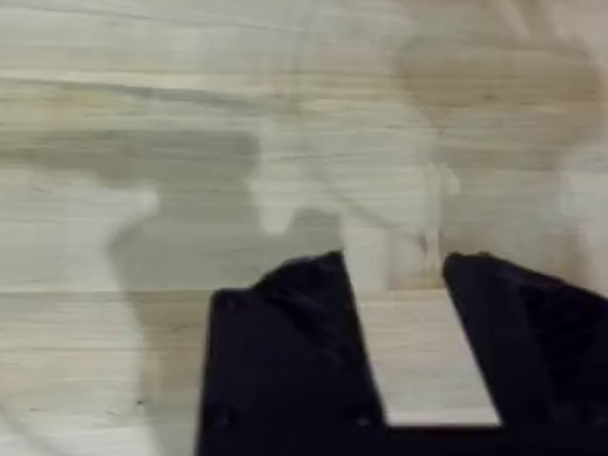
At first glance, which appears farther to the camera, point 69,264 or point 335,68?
point 335,68

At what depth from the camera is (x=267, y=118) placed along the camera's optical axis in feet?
1.318

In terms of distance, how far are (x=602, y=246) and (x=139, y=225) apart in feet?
1.193

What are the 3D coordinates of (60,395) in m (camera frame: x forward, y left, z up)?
(0.369, 0.161, -0.111)

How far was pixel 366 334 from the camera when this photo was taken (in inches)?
16.75

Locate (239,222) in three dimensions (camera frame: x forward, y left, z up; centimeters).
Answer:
(39.8, 4.5, 0.4)

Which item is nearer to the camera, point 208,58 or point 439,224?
point 208,58

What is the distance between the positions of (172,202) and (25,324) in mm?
124

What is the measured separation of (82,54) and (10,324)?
183mm

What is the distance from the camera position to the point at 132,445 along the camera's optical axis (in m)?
0.383

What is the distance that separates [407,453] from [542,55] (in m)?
0.425

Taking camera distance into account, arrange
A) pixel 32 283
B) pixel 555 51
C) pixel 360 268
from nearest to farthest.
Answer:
pixel 32 283 < pixel 360 268 < pixel 555 51

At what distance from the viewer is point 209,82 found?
1.279 feet

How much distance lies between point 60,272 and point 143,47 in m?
0.160

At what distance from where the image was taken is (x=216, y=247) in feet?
1.293

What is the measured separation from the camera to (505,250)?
45.4 cm

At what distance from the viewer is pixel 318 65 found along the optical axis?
1.346ft

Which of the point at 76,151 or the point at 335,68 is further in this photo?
the point at 335,68

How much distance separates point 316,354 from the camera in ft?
0.478

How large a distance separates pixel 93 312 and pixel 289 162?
0.169 m

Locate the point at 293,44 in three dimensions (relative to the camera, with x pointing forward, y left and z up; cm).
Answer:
(40.5, 0.8, 13.0)

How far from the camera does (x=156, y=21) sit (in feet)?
1.245

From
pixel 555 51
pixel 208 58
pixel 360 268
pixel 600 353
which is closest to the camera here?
pixel 600 353
